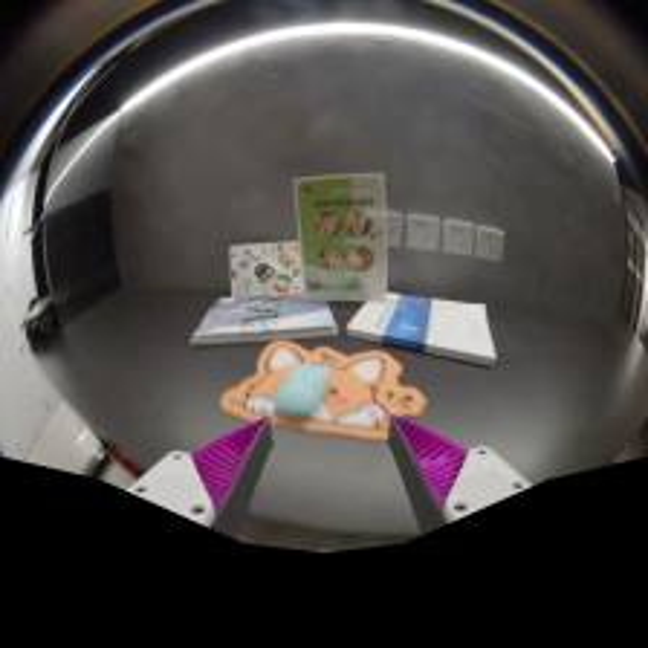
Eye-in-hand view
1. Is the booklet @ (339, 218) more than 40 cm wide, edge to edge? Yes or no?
no
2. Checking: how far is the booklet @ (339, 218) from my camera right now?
It's about 0.551 m away.
